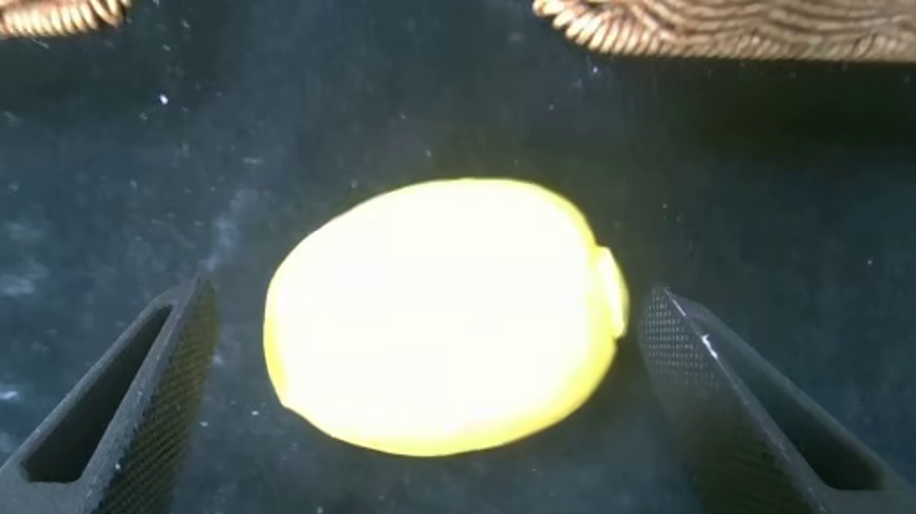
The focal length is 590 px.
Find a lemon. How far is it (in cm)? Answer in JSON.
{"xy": [439, 390], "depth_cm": 11.7}
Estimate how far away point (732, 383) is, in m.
0.094
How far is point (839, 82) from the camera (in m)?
0.150
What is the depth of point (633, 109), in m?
0.156
